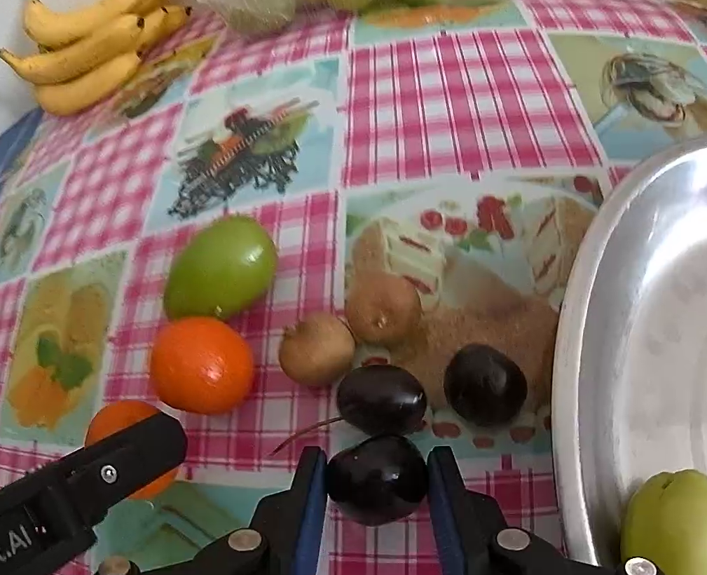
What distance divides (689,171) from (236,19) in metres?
0.316

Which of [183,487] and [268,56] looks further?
[268,56]

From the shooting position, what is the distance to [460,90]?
21.2 centimetres

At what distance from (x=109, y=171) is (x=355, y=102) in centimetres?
19.0

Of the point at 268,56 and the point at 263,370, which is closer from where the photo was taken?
the point at 263,370

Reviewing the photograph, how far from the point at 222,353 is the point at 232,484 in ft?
0.174

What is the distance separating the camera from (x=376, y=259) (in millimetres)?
176

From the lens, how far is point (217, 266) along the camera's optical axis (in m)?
0.159

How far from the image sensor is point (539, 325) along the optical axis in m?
0.146

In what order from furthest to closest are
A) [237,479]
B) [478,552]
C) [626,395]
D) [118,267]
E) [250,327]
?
[118,267]
[250,327]
[237,479]
[626,395]
[478,552]

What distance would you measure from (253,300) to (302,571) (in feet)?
0.382

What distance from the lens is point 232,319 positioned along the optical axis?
0.602 feet

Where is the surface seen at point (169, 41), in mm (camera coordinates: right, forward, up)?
(-200, 384, 276)

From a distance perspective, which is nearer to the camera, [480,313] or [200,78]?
[480,313]

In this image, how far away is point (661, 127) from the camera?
0.562ft

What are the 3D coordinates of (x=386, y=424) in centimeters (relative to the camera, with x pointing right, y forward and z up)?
(1.0, 12.3, -4.1)

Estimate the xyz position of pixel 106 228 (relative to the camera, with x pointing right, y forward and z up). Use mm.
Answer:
(-161, 247, 44)

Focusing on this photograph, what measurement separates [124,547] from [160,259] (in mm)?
147

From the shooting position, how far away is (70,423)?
7.33 inches

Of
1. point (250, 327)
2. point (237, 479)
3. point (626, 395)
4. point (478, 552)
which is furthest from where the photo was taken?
point (250, 327)

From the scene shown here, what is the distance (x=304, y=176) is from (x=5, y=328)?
0.254 metres

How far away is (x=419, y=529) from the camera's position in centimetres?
12.4

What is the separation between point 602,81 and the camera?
193 millimetres
